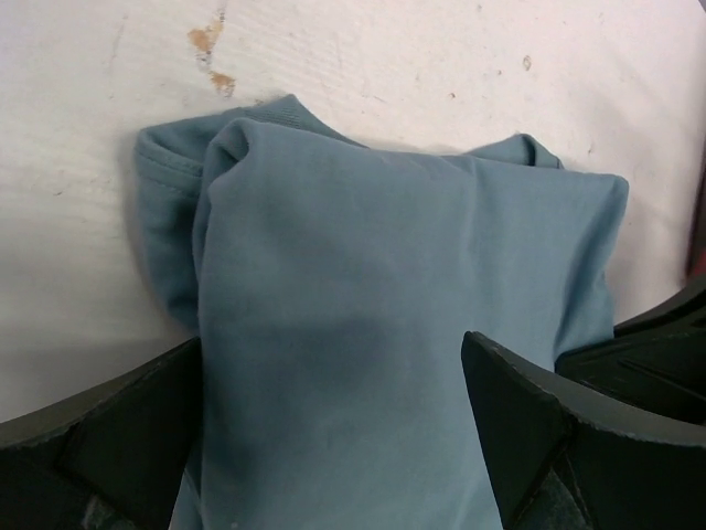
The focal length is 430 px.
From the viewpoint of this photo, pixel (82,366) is 12.9 cm away.
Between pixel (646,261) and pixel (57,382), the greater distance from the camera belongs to pixel (646,261).
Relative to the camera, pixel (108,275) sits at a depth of 13.1 cm.
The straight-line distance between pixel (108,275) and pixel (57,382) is 3.4 cm.
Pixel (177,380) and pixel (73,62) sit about 9.5 cm from each other.
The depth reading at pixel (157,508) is 10.7 cm.
